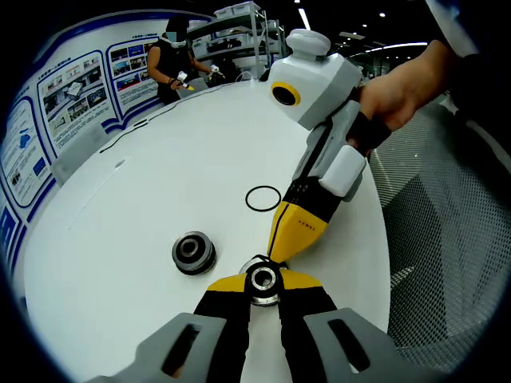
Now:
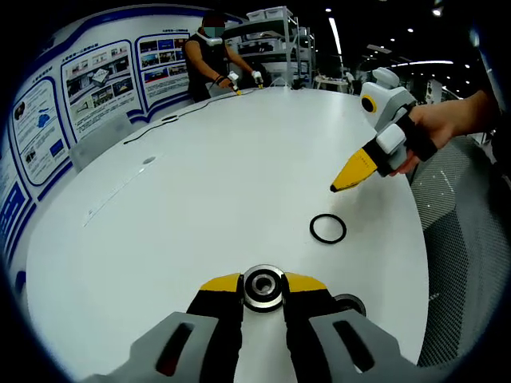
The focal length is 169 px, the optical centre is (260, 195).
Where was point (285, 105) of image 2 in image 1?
[247, 98]
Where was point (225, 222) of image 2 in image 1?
[175, 205]
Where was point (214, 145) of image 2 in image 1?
[175, 142]
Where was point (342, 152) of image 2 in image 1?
[292, 133]
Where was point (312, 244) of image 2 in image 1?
[246, 215]
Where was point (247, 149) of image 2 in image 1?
[202, 142]
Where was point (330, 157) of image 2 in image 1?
[278, 138]
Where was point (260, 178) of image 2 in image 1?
[209, 165]
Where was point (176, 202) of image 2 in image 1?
[139, 195]
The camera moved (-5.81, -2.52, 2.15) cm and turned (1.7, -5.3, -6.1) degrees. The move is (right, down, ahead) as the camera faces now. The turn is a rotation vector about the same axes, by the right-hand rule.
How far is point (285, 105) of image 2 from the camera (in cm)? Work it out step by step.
Match in image 1: (247, 98)
Lens distortion: too large to triangulate
Estimated depth: about 68.4 cm
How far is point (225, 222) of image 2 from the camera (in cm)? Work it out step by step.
Match in image 1: (175, 205)
Lens distortion: too large to triangulate
Estimated depth: about 21.0 cm
